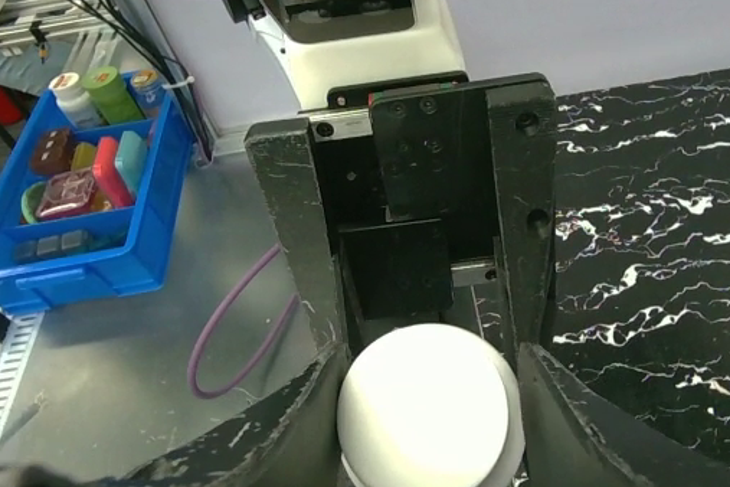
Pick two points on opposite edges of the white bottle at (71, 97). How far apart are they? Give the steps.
Physical size ≈ 6.6 cm
Opposite edges: (60, 76), (87, 126)
Apparent size = √((87 − 60)² + (126 − 76)²) = 57 px
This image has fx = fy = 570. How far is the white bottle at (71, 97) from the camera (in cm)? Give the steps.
Depth = focal length × physical size ÷ apparent size = 570 × 6.6 ÷ 57 = 66.0 cm
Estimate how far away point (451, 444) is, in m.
0.13
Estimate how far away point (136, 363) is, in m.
0.58
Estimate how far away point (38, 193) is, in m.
0.63
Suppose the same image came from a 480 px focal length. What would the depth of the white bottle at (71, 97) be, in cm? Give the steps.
Depth = focal length × physical size ÷ apparent size = 480 × 6.6 ÷ 57 = 55.6 cm
